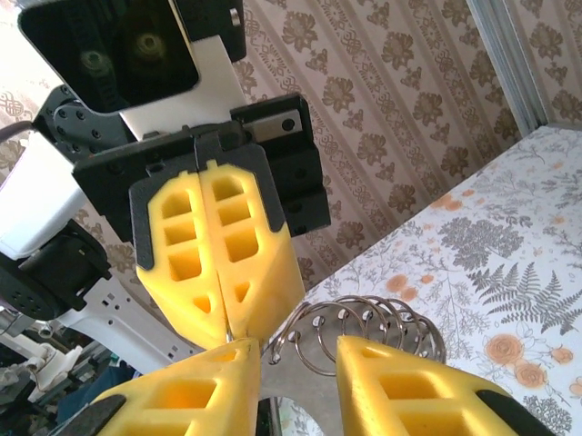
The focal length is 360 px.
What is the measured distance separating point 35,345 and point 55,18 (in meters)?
1.430

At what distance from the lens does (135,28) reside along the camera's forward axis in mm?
107

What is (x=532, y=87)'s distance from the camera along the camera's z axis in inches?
28.31

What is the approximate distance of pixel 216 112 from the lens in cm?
15.5

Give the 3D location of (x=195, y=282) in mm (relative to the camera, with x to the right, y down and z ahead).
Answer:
(-30, 20, 109)

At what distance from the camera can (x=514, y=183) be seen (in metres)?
0.638

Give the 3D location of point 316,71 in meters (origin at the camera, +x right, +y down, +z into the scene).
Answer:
(0.043, -0.282, 0.683)

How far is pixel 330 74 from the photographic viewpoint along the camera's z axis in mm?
688

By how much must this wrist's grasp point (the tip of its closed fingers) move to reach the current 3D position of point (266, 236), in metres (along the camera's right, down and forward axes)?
(-0.010, -0.030, 0.021)

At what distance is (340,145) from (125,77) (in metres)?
0.648

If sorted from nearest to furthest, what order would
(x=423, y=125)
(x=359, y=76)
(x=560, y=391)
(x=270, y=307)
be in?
1. (x=270, y=307)
2. (x=560, y=391)
3. (x=359, y=76)
4. (x=423, y=125)

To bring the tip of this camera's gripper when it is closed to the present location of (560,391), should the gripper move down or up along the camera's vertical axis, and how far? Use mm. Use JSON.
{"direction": "down", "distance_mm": 141}

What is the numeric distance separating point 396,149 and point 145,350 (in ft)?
1.984

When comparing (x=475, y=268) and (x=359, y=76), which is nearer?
(x=475, y=268)

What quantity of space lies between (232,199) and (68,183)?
21.6cm

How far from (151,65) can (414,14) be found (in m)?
0.704

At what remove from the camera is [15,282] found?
14.40 inches

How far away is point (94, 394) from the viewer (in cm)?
84.2

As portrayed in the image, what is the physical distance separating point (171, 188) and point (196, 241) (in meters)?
0.025

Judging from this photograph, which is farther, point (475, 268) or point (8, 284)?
point (475, 268)

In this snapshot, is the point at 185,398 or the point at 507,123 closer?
the point at 185,398

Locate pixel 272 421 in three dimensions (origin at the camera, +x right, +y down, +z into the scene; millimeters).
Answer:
(-32, 306, 527)

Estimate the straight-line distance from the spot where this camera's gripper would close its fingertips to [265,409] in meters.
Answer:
0.508

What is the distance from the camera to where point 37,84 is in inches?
24.33

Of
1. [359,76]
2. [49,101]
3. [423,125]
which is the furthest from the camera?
[423,125]

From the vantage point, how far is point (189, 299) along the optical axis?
106 millimetres

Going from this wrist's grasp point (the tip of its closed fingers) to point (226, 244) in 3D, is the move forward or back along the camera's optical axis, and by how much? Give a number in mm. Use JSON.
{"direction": "forward", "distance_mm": 23}
